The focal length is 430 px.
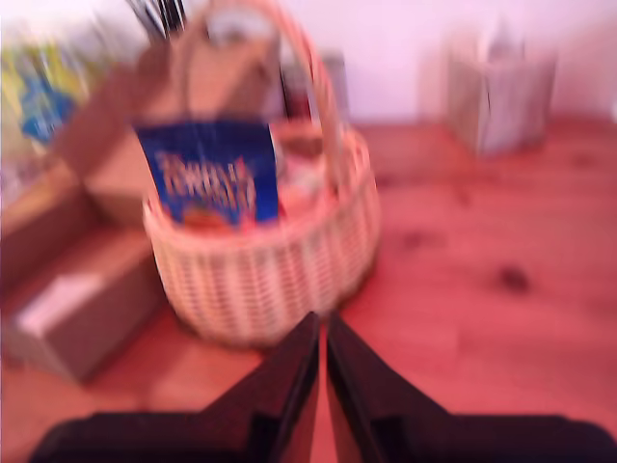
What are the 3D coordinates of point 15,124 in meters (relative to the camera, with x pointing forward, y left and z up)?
(0.802, 0.549, 0.200)

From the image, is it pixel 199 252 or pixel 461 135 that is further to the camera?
pixel 461 135

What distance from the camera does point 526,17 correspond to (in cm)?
59.3

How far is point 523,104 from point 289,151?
1.012ft

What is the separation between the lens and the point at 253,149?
306 mm

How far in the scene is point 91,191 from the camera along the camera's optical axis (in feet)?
1.777

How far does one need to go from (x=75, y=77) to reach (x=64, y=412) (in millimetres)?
601

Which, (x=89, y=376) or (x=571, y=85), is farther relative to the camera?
(x=571, y=85)

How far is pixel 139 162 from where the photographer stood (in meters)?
0.542

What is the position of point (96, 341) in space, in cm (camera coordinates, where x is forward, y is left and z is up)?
(37.5, 18.6, -9.2)

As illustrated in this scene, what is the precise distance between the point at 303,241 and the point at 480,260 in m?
0.194

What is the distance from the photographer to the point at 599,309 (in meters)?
0.349

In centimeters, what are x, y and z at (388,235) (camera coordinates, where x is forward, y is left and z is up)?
(46.6, -7.8, -0.2)

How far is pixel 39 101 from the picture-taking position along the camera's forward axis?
0.761 meters

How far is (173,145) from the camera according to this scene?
310mm

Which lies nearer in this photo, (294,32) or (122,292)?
(294,32)

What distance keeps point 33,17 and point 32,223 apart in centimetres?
53.3

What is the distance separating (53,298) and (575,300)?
0.474m

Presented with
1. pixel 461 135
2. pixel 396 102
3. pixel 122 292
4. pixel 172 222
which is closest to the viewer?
pixel 172 222

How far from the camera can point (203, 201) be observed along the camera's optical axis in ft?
1.074

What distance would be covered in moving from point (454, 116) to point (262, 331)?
44.1 cm

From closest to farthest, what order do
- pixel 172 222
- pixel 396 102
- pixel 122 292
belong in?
1. pixel 172 222
2. pixel 122 292
3. pixel 396 102

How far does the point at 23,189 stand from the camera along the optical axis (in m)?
0.674
